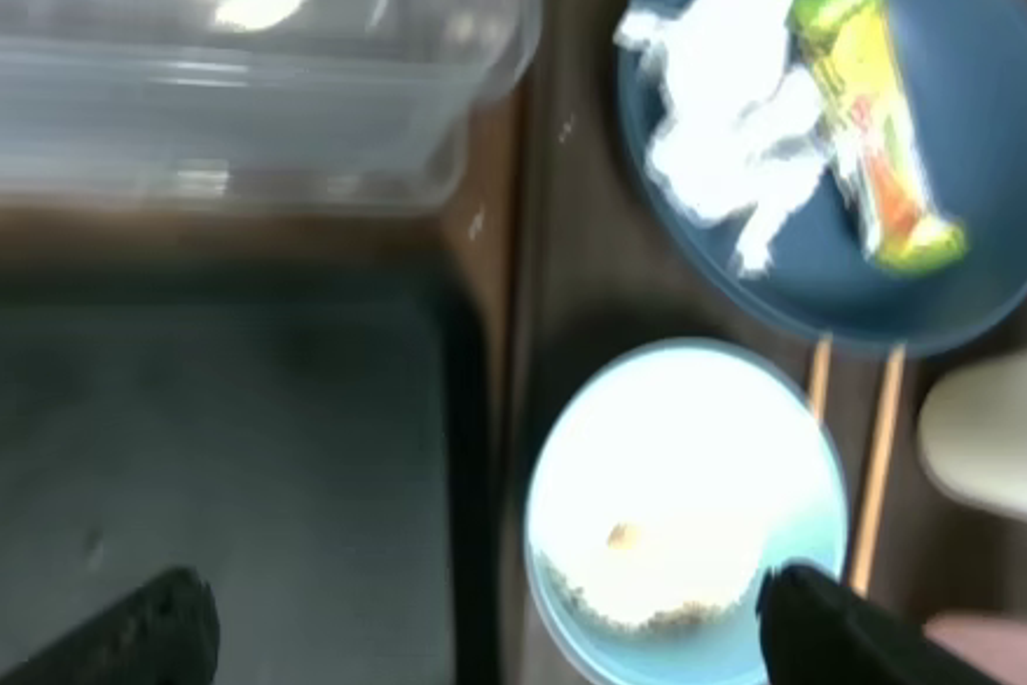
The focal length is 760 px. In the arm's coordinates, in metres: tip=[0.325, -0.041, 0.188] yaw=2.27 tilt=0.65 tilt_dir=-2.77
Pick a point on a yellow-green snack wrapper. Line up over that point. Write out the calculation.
Yellow-green snack wrapper: at (911, 239)
Going straight down, the gripper lands at: (352, 504)
Offset right in the image ≈ 0.232 m
Offset up in the image ≈ 0.113 m
Image right, in the arm's axes = (cos(yaw), sin(yaw)) = (cos(2.27), sin(2.27)) = (-0.644, 0.765)
Image up, in the arm's axes = (-sin(yaw), cos(yaw)) = (-0.765, -0.644)
Move = offset right * image right + offset up * image up = 0.232 * (-0.644, 0.765) + 0.113 * (-0.765, -0.644) = (-0.236, 0.105) m
Goal = tip + move = (0.325, -0.041) + (-0.236, 0.105) = (0.089, 0.064) m
Distance to move = sqrt((-0.236)^2 + 0.105^2) = 0.258 m
Lined up to begin with (within 0.02 m)? 0.258 >= 0.02, so no
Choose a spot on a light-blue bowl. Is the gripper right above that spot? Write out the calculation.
Light-blue bowl: at (688, 384)
Going straight down, the gripper lands at: (352, 504)
Offset right in the image ≈ 0.120 m
Offset up in the image ≈ 0.046 m
Image right, in the arm's axes = (cos(yaw), sin(yaw)) = (cos(2.27), sin(2.27)) = (-0.644, 0.765)
Image up, in the arm's axes = (-sin(yaw), cos(yaw)) = (-0.765, -0.644)
Move = offset right * image right + offset up * image up = 0.120 * (-0.644, 0.765) + 0.046 * (-0.765, -0.644) = (-0.112, 0.062) m
Goal = tip + move = (0.325, -0.041) + (-0.112, 0.062) = (0.213, 0.021) m
Distance to move = sqrt((-0.112)^2 + 0.062^2) = 0.128 m
Lined up (within 0.02 m)? 0.128 >= 0.02, so no
